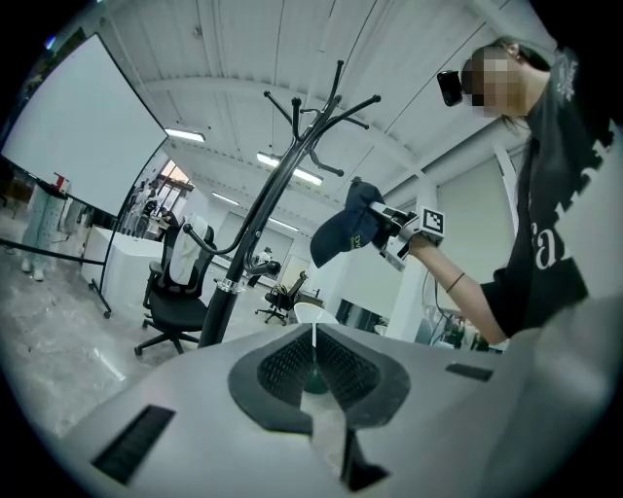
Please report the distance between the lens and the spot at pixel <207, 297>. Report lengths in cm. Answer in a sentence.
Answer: Seen from the camera, the spot at pixel <207, 297> lies at a depth of 232.3 cm.
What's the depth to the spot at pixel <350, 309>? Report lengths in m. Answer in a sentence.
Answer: Measured from the camera, the spot at pixel <350, 309> is 2.776 m away.
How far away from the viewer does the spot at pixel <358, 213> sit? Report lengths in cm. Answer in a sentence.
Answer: Measured from the camera, the spot at pixel <358, 213> is 35.8 cm away.
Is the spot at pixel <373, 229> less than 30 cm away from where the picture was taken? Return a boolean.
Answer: false
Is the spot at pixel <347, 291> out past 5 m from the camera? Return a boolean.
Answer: false
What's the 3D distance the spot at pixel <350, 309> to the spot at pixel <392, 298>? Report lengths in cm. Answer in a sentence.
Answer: The real-world distance between the spot at pixel <350, 309> and the spot at pixel <392, 298> is approximately 129.2 cm.
